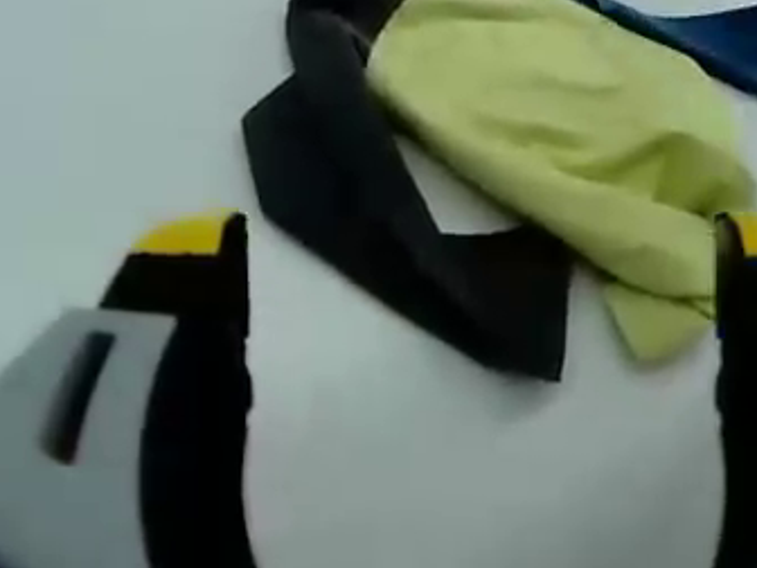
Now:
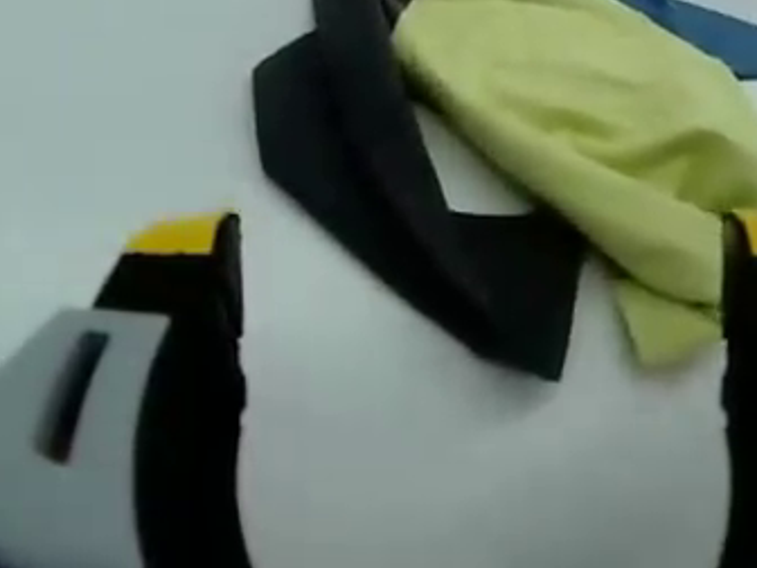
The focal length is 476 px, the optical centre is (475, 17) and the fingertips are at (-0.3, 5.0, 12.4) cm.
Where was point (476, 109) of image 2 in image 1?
[453, 134]
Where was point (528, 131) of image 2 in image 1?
[505, 150]
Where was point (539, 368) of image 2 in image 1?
[539, 371]
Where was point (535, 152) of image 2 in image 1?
[514, 170]
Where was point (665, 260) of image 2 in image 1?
[647, 260]
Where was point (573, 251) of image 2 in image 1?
[561, 261]
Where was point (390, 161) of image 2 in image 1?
[378, 192]
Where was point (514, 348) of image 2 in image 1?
[513, 353]
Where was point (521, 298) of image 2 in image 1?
[515, 307]
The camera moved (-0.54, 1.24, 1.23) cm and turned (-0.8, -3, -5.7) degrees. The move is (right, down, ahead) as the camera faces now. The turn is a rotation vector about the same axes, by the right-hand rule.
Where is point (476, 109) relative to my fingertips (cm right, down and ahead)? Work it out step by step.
In image 1: (453, 134)
Lens distortion: too large to triangulate
Estimated depth ≈ 24.1 cm
Right of the camera = (x − centre x) × depth / focal length = (476 − 475) × 24.1 / 476 = 0.1 cm
Down from the camera = (y − centre y) × depth / focal length = (109 − 17) × 24.1 / 476 = 4.7 cm
From the fingertips = (right, down, depth) − fingertips = (0.1, 4.7, 24.1) − (-0.3, 5.0, 12.4) = (0.4, -0.3, 11.7) cm
Between the fingers? no
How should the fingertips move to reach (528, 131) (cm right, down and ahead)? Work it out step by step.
In image 1: (505, 150)
Lens distortion: too large to triangulate
Estimated depth ≈ 23.2 cm
Right of the camera = (x − centre x) × depth / focal length = (528 − 475) × 23.2 / 476 = 2.6 cm
Down from the camera = (y − centre y) × depth / focal length = (131 − 17) × 23.2 / 476 = 5.6 cm
From the fingertips = (right, down, depth) − fingertips = (2.6, 5.6, 23.2) − (-0.3, 5.0, 12.4) = (2.9, 0.6, 10.8) cm
Between the fingers? no
